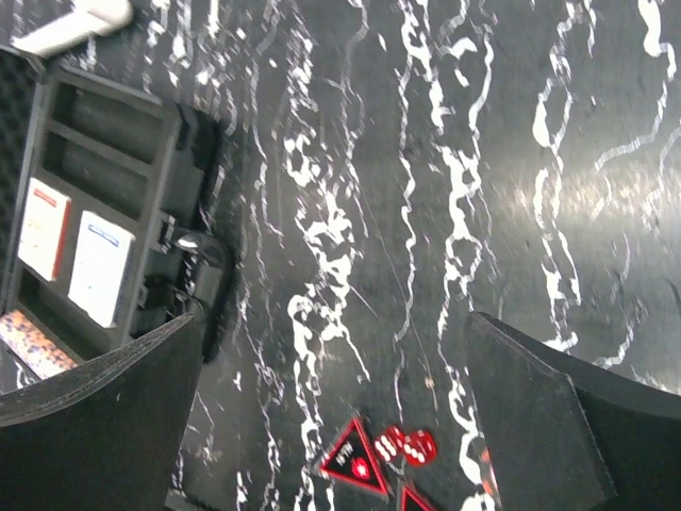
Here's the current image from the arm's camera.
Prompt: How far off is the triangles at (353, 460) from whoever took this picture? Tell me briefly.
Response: The triangles at (353, 460) lies at roughly 35.5 centimeters from the camera.

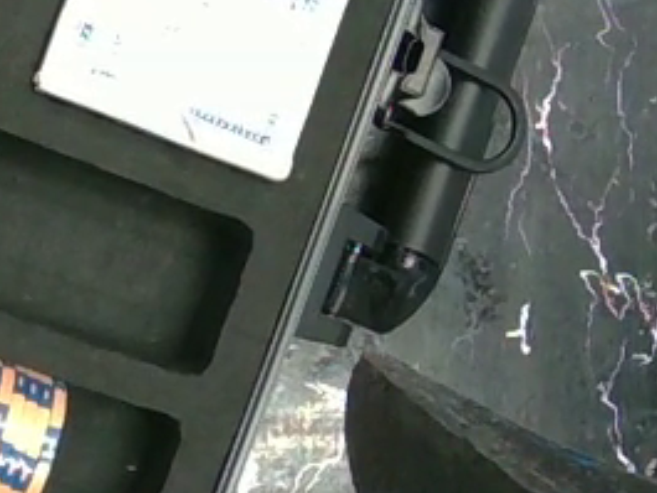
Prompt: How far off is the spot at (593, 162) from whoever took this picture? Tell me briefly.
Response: The spot at (593, 162) lies at roughly 37.7 centimeters from the camera.

